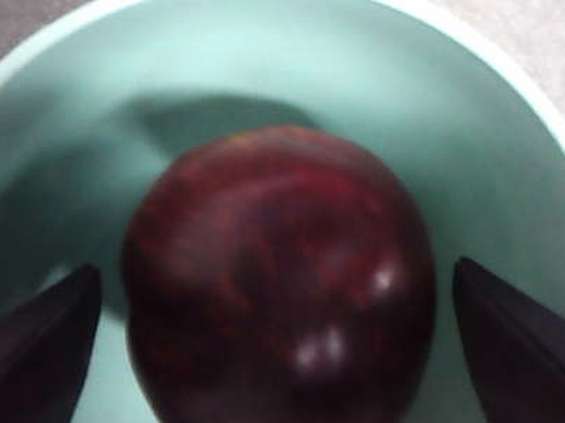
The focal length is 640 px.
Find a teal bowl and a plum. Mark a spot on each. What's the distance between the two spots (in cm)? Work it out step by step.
Teal bowl: at (2, 111), depth ≈ 10.5 cm
Plum: at (282, 292), depth ≈ 9.6 cm
Difference across the image ≈ 5.3 cm
Depth difference = 10.5 - 9.6 = 0.9 cm
Straight-line distance = √(difference across the image² + depth difference²) = √(5.3² + 0.9²) = 5.4 cm
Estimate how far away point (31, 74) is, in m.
0.105
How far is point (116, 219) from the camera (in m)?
0.148
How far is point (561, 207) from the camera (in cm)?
11.3
